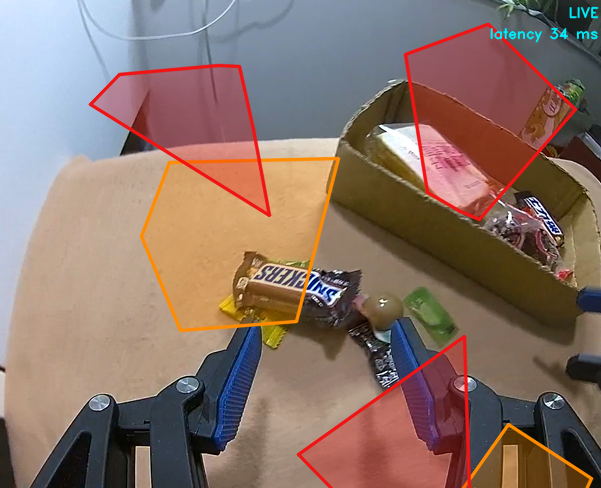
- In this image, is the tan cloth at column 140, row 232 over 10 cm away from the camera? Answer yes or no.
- yes
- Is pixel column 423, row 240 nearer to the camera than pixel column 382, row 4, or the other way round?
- pixel column 423, row 240
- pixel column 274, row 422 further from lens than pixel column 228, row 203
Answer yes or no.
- no
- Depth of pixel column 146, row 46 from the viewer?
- about 50.1 cm
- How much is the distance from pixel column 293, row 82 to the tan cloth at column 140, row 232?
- about 55.6 cm
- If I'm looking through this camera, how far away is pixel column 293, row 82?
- about 64.1 cm
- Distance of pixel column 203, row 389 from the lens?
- about 7.5 cm
